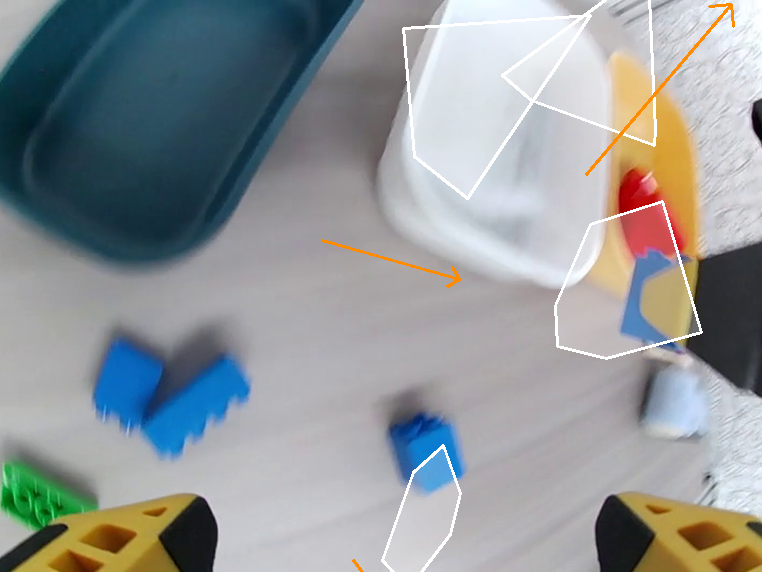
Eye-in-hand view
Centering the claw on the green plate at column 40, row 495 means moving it 19.6cm to the left and 8.1cm down.
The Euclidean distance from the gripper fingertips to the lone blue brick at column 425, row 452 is 18.0cm.
